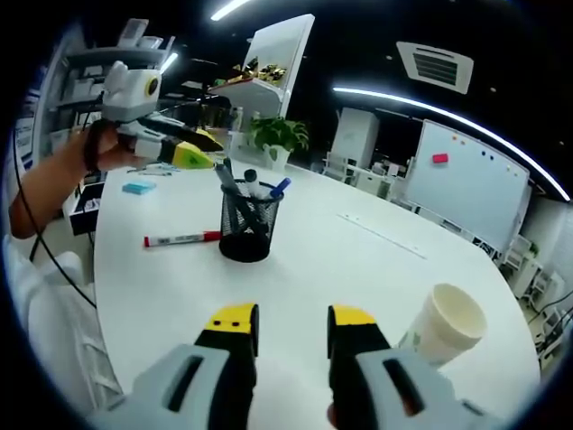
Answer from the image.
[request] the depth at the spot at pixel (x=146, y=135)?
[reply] It's about 15.7 cm away.
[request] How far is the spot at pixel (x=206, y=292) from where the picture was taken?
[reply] Close to 19.2 cm.
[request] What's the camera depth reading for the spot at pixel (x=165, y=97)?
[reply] Around 472.8 cm.
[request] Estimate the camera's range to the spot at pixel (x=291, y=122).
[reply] Approximately 93.1 cm.
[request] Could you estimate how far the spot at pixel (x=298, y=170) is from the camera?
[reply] Close to 123.1 cm.
